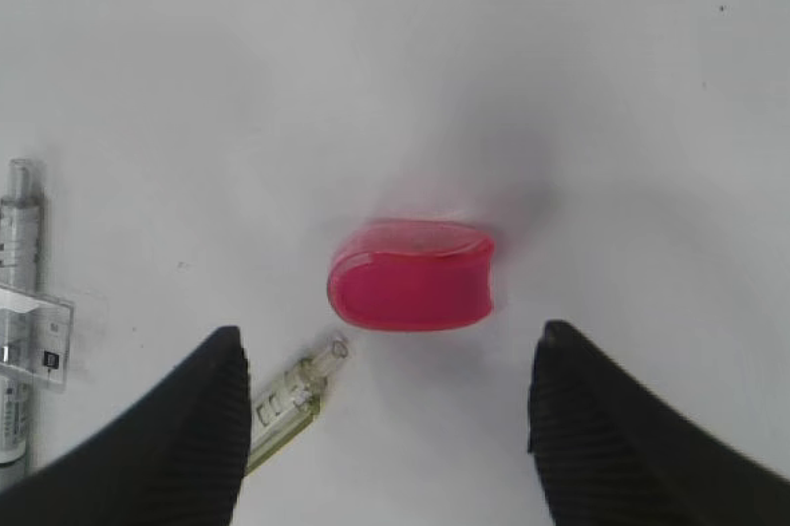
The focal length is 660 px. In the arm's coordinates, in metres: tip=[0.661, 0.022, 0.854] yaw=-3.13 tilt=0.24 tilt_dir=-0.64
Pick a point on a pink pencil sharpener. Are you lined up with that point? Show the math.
Pink pencil sharpener: pixel (413, 275)
Spot straight below the gripper: (409, 281)
Offset right in the picture ≈ 0.001 m
Offset up in the picture ≈ 0.001 m
Picture right, in the arm's axes = (cos(yaw), sin(yaw)) = (cos(-3.13), sin(-3.13)) = (-1.000, -0.012)
Picture up, in the arm's axes = (-sin(yaw), cos(yaw)) = (0.012, -1.000)
Move = offset right * picture right + offset up * picture up = 0.001 * (-1.000, -0.012) + 0.001 * (0.012, -1.000) = (-0.001, -0.001) m
Goal = tip + move = (0.661, 0.022) + (-0.001, -0.001) = (0.660, 0.021) m
Length of the move = sqrt((-0.001)^2 + (-0.001)^2) = 0.001 m
Lined up (within 0.02 m)? 0.001 < 0.02, so yes
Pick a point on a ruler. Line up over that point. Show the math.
Ruler: pixel (15, 325)
Spot straight below the gripper: (409, 281)
Offset right in the picture ≈ -0.119 m
Offset up in the picture ≈ -0.031 m
Picture right, in the arm's axes = (cos(yaw), sin(yaw)) = (cos(-3.13), sin(-3.13)) = (-1.000, -0.012)
Picture up, in the arm's axes = (-sin(yaw), cos(yaw)) = (0.012, -1.000)
Move = offset right * picture right + offset up * picture up = -0.119 * (-1.000, -0.012) + (-0.031) * (0.012, -1.000) = (0.119, 0.032) m
Goal = tip + move = (0.661, 0.022) + (0.119, 0.032) = (0.780, 0.054) m
Length of the move = sqrt(0.119^2 + 0.032^2) = 0.123 m
Lined up already (within 0.02 m)? 0.123 >= 0.02, so no
